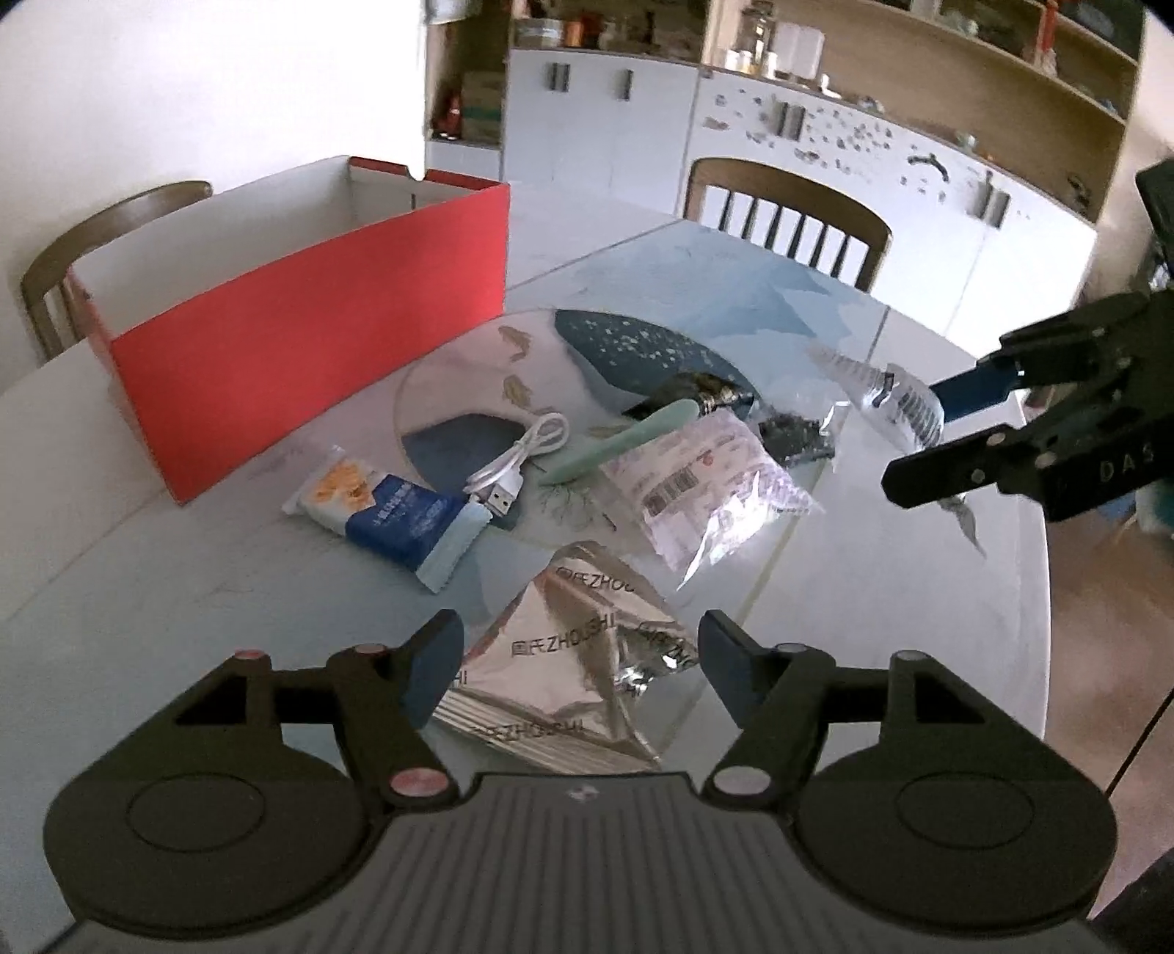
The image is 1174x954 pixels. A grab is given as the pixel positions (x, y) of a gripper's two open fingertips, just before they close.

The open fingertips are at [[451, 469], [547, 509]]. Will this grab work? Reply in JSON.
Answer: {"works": true}

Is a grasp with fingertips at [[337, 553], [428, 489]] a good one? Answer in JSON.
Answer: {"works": true}

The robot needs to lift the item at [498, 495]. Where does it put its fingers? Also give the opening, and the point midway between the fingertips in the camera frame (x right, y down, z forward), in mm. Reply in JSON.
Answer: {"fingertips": [[349, 584], [437, 476]], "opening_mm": 78, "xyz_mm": [-90, 18, 254]}

